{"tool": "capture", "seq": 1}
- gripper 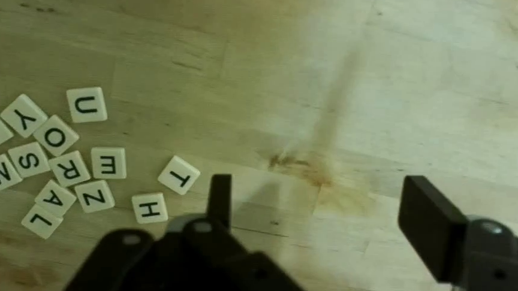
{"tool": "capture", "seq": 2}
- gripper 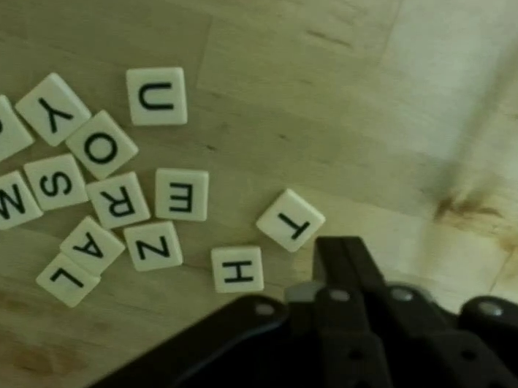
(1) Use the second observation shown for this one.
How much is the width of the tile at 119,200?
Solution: 0.7 inches.
